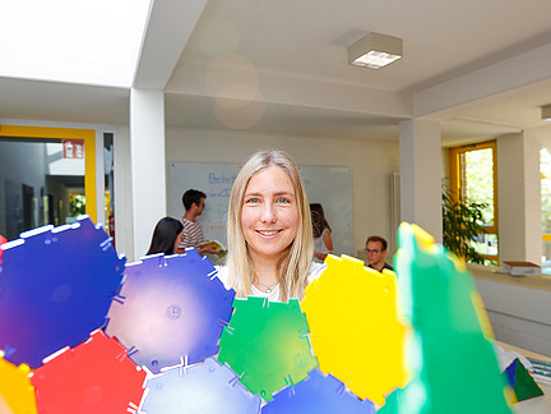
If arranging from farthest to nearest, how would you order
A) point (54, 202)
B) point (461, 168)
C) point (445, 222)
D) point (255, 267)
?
point (461, 168) → point (445, 222) → point (54, 202) → point (255, 267)

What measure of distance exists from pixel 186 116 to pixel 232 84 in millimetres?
862

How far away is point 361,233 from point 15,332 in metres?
5.43

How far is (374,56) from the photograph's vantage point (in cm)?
283

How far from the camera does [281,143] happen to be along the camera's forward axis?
5036 millimetres

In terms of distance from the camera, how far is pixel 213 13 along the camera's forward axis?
2.35 metres

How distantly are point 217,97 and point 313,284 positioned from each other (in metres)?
3.13

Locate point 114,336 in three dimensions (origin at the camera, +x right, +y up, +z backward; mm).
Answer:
(-172, -138, -407)

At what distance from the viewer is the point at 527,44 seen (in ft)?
9.69

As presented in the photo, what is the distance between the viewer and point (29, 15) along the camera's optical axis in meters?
2.54

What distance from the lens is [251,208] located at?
3.37 feet

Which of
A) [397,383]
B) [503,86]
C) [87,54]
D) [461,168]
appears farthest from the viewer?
[461,168]

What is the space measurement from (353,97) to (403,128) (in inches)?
30.8

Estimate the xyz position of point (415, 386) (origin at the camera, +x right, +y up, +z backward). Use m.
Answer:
(0.09, -0.12, -0.25)

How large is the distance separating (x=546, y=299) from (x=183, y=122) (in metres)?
3.85

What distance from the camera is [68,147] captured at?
391cm

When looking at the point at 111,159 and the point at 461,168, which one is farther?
the point at 461,168

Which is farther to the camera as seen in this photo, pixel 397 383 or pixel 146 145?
pixel 146 145

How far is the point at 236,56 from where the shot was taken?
3.06 metres

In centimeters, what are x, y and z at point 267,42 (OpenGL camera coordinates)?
(-6, 118, -282)

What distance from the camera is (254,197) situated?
103 cm

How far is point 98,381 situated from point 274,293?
0.77 meters
